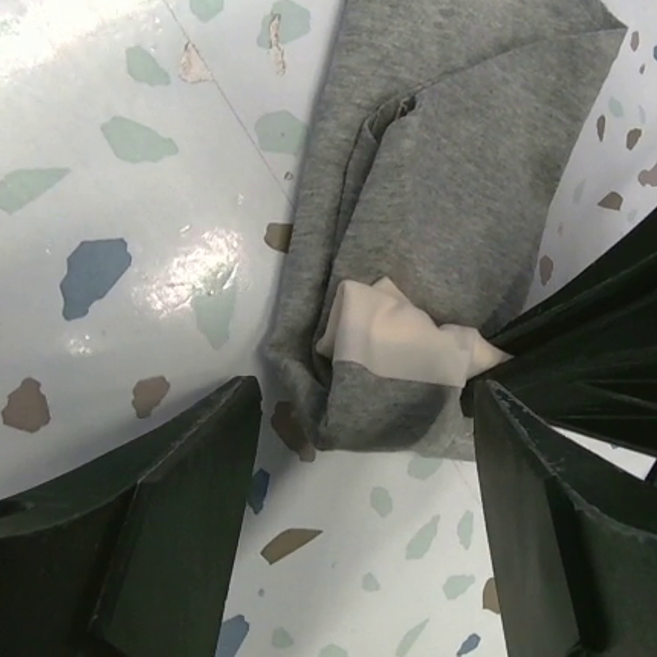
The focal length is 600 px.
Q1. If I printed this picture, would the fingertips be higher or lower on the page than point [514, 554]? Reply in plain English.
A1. The fingertips are higher in the picture.

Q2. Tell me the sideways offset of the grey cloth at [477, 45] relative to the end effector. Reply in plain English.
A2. It's 3.3 cm to the right.

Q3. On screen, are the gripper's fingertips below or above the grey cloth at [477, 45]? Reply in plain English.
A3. The gripper's fingertips appear below the grey cloth at [477, 45] in the picture.

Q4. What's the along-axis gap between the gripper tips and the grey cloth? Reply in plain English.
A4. Something like 9.8 cm.

